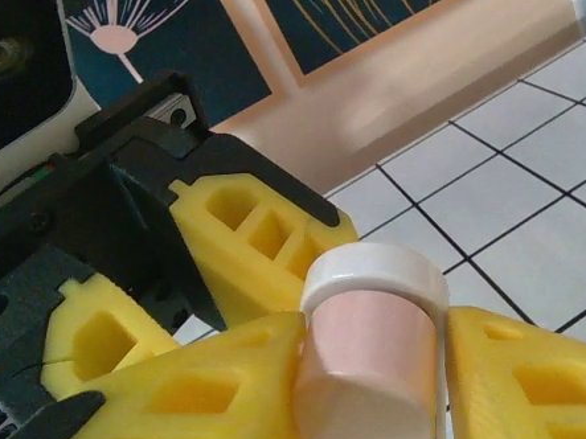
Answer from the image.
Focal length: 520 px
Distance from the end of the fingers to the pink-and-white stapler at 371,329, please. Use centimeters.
1.5 cm
